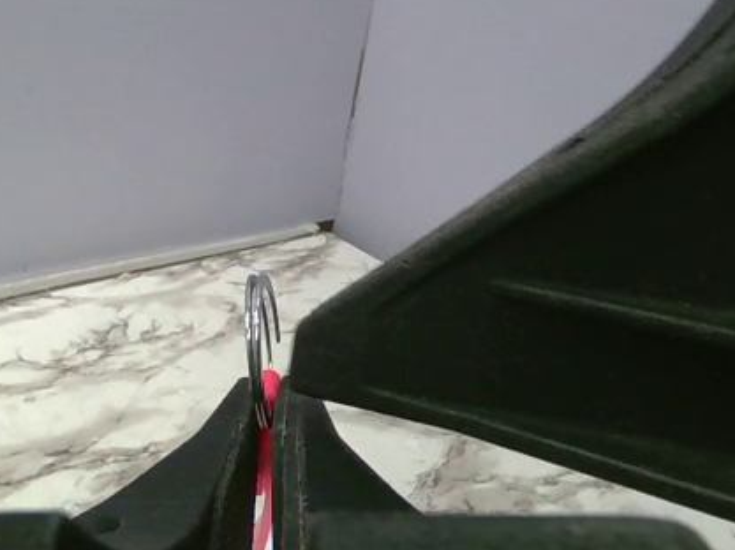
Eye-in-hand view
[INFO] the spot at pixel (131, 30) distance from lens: 0.59 m
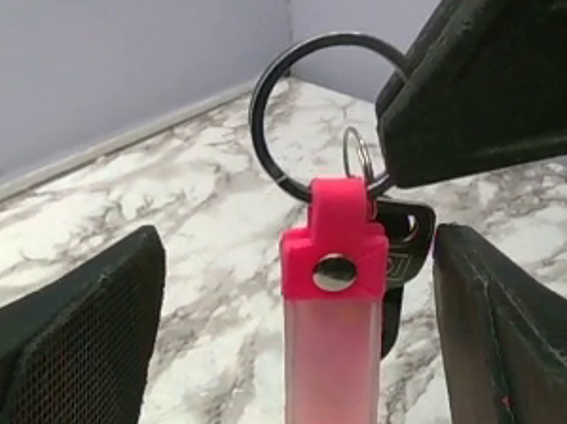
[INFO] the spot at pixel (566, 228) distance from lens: 0.60 m
